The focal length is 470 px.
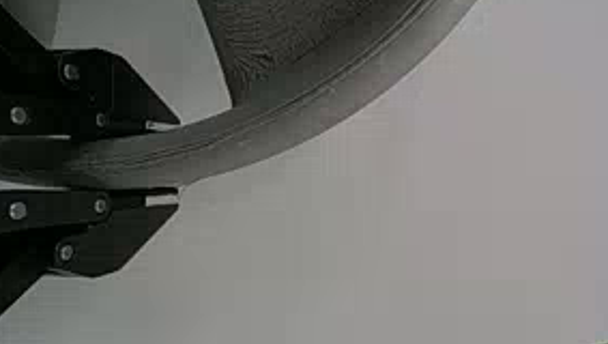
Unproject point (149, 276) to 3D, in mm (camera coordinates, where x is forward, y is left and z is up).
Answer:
(267, 83, -57)

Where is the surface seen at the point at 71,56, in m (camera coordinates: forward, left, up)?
(0.128, 0.060, 0.030)

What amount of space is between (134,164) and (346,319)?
167 mm

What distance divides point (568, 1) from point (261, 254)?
210 millimetres

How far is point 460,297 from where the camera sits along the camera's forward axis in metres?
0.242

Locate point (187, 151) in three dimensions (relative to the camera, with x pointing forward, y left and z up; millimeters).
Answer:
(120, 28, 5)

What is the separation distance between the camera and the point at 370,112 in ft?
0.795

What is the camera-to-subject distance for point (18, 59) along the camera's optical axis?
11.9cm

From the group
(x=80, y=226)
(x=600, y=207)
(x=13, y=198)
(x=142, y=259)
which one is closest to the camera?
(x=13, y=198)

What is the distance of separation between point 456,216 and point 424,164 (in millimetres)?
33

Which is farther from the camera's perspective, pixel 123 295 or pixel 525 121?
pixel 123 295

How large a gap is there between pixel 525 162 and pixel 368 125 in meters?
0.085

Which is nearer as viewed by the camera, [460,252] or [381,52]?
[381,52]

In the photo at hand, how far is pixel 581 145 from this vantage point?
22.6 cm

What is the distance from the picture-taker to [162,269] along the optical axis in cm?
26.5

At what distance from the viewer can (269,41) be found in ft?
0.421

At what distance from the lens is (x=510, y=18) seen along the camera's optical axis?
0.744 ft

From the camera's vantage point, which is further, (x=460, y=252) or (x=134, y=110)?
(x=460, y=252)

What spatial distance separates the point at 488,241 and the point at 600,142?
79 mm

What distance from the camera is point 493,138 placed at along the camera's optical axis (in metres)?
0.233

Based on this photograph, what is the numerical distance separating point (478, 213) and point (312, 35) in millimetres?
156

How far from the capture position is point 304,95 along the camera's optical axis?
11.2 centimetres

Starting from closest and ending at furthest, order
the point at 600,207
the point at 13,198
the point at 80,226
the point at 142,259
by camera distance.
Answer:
the point at 13,198 < the point at 80,226 < the point at 600,207 < the point at 142,259
